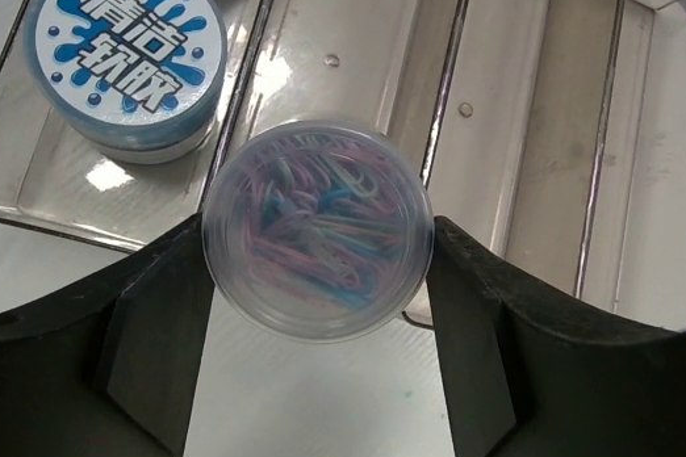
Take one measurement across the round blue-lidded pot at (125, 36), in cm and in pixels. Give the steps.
True size ≈ 6.2 cm
Edges: (26, 31), (222, 80)
Apparent size = sqrt((222 - 26)^2 + (80 - 31)^2) = 202 px
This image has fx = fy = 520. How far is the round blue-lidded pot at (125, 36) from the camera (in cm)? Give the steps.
Depth = focal length * true size / apparent size = 520 * 6.2 / 202 = 16.0 cm
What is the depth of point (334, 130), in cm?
14.3
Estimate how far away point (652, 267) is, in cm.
27.7
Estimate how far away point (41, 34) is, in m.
0.161
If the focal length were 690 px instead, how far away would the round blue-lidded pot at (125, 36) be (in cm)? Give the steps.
Depth = focal length * true size / apparent size = 690 * 6.2 / 202 = 21.2 cm
